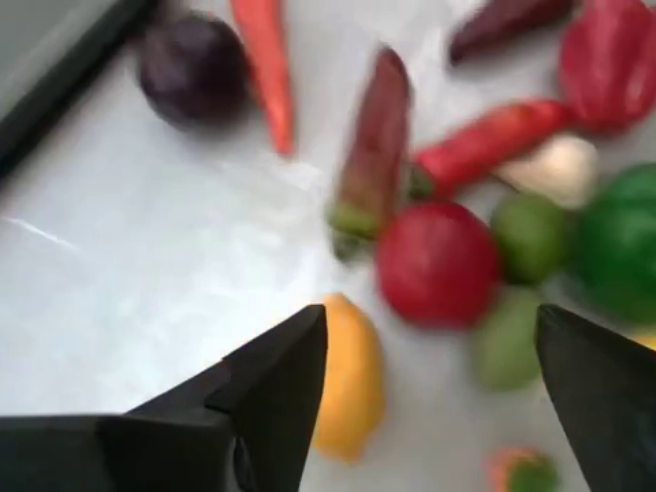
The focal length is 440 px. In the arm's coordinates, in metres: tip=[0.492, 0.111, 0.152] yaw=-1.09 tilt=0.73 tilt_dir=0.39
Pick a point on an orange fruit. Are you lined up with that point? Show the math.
Orange fruit: at (338, 376)
Where the gripper would land, going straight down: (388, 382)
Error right in the picture ≈ -0.027 m
Error up in the picture ≈ -0.002 m
Picture right, in the arm's axes = (cos(yaw), sin(yaw)) = (cos(-1.09), sin(-1.09)) = (0.462, -0.887)
Picture up, in the arm's axes = (-sin(yaw), cos(yaw)) = (0.887, 0.462)
Move = error right * picture right + error up * picture up = -0.027 * (0.462, -0.887) + (-0.002) * (0.887, 0.462) = (-0.014, 0.023) m
Target = tip + move = (0.492, 0.111) + (-0.014, 0.023) = (0.478, 0.134) m
Distance to move = sqrt((-0.014)^2 + 0.023^2) = 0.027 m
Lined up (within 0.02 m)? 0.027 >= 0.02, so no
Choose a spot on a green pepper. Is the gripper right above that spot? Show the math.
Green pepper: at (653, 239)
Where the gripper would land, going straight down: (388, 382)
Error right in the picture ≈ 0.118 m
Error up in the picture ≈ 0.057 m
Picture right, in the arm's axes = (cos(yaw), sin(yaw)) = (cos(-1.09), sin(-1.09)) = (0.462, -0.887)
Picture up, in the arm's axes = (-sin(yaw), cos(yaw)) = (0.887, 0.462)
Move = error right * picture right + error up * picture up = 0.118 * (0.462, -0.887) + 0.057 * (0.887, 0.462) = (0.105, -0.078) m
Target = tip + move = (0.492, 0.111) + (0.105, -0.078) = (0.597, 0.033) m
Distance to move = sqrt(0.105^2 + (-0.078)^2) = 0.131 m
Lined up (within 0.02 m)? 0.131 >= 0.02, so no
